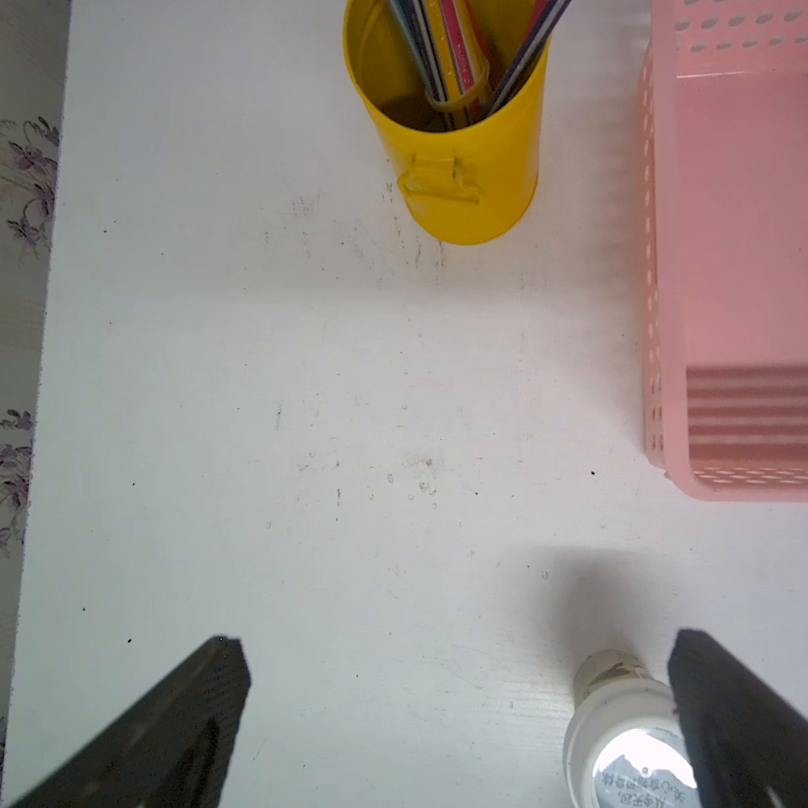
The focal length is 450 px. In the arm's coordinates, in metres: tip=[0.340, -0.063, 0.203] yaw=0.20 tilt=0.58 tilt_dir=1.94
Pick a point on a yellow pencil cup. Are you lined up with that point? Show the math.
Yellow pencil cup: at (450, 140)
Where the gripper would land: (493, 515)
Offset right in the image ≈ -0.013 m
Offset up in the image ≈ 0.160 m
Image right, in the arm's axes = (cos(yaw), sin(yaw)) = (cos(0.20), sin(0.20)) = (0.980, 0.199)
Image up, in the arm's axes = (-sin(yaw), cos(yaw)) = (-0.199, 0.980)
Move = offset right * image right + offset up * image up = -0.013 * (0.980, 0.199) + 0.160 * (-0.199, 0.980) = (-0.045, 0.154) m
Goal = tip + move = (0.340, -0.063) + (-0.045, 0.154) = (0.295, 0.091) m
Length of the move = sqrt((-0.045)^2 + 0.154^2) = 0.160 m
Lined up (within 0.02 m)? 0.160 >= 0.02, so no
